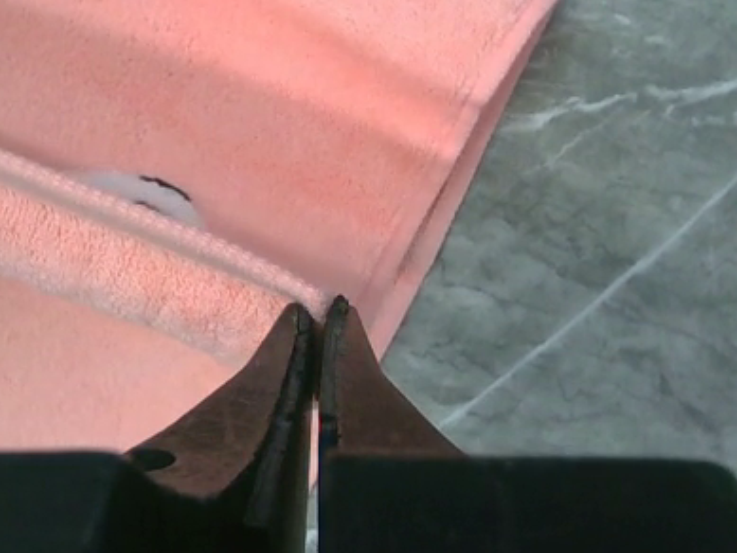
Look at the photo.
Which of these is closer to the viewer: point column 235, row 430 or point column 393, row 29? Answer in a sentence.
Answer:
It's point column 235, row 430.
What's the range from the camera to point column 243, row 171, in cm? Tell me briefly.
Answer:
23.4cm from the camera.
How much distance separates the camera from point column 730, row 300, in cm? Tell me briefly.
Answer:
About 25.1cm from the camera.
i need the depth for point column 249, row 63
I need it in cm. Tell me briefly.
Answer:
Approximately 22.9cm.
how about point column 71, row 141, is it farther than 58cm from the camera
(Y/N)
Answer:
N
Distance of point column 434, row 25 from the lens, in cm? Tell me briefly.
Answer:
Maybe 22.7cm.
